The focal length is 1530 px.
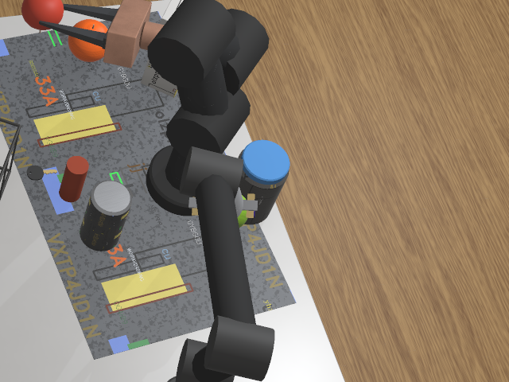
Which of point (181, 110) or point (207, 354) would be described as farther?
point (181, 110)

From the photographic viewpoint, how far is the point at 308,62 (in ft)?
12.907

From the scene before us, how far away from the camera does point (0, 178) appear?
7.749 ft

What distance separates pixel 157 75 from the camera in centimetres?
267.0

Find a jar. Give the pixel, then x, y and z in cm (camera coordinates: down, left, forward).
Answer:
(263,175), at (-2.5, -1.5, 248.7)

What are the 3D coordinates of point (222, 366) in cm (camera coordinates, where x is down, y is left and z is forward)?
(22.8, 4.2, 198.0)

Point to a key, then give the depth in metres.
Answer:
(38,173), 2.544 metres

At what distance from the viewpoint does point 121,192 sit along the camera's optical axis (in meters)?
2.422

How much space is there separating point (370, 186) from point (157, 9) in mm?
1119

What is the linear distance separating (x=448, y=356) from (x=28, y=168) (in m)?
1.380

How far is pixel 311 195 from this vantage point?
12.172ft

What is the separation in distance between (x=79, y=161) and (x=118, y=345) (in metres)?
0.306

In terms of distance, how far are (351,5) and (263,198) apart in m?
1.654

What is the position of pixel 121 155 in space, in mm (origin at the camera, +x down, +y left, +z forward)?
(-60, 228, 2609)

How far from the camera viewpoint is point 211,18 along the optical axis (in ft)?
7.559

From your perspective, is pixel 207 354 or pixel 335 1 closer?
pixel 207 354

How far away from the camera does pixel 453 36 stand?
4113 mm

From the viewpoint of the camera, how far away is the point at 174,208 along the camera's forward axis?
2.556 m

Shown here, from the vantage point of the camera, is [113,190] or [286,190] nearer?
[113,190]
